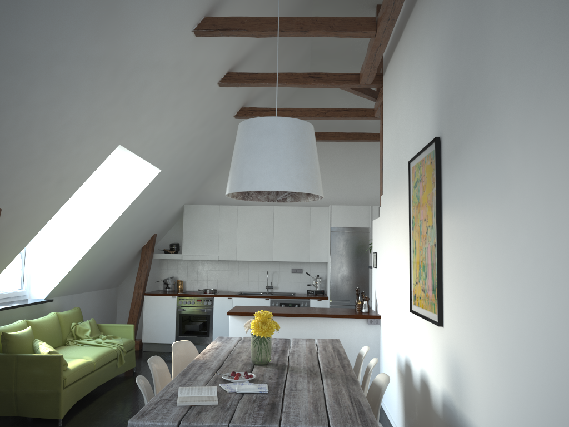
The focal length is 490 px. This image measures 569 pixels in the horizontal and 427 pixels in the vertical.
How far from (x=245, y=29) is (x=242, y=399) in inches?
122

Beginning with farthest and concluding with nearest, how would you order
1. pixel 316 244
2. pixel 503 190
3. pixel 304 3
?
pixel 316 244 > pixel 304 3 > pixel 503 190

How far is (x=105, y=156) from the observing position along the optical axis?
4715 mm

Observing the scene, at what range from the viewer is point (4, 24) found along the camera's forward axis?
2680mm

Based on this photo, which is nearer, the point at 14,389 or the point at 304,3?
the point at 14,389

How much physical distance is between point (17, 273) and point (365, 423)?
2642 centimetres

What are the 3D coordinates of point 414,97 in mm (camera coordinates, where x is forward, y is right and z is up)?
(3904, 1028, 922)

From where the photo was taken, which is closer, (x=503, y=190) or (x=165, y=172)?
(x=503, y=190)

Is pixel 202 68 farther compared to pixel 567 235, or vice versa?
pixel 202 68

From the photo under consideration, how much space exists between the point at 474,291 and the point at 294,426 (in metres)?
1.10

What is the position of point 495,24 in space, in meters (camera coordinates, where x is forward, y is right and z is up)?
(2.26, 0.97, 0.87)

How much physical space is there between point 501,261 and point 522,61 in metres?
0.83

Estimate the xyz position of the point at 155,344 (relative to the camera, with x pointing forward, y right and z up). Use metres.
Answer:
(7.78, -2.03, -2.06)

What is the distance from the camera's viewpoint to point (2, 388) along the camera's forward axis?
4438 mm

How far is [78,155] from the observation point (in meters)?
4.31

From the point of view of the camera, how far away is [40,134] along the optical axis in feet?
12.0

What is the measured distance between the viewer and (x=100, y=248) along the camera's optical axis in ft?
21.1

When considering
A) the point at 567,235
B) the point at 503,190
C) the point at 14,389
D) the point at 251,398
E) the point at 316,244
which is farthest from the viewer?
the point at 316,244

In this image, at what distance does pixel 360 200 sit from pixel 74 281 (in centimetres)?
472

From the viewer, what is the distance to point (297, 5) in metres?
5.91

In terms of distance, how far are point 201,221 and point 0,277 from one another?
792 inches

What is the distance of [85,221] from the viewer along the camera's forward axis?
618cm

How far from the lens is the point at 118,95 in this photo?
162 inches
